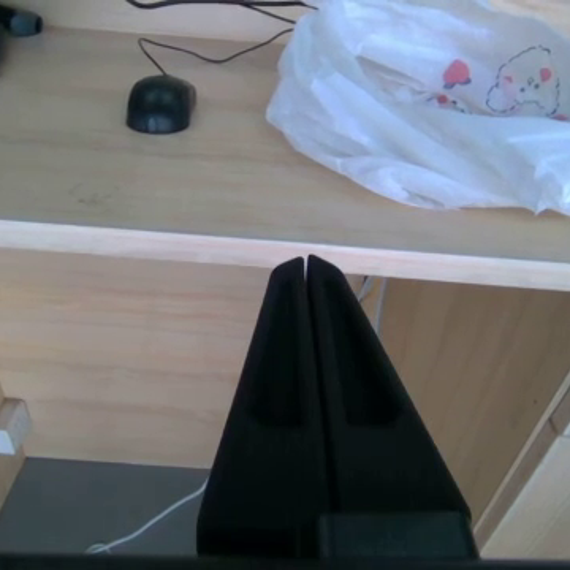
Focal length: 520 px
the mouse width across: 2 in.
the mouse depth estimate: 16 in.
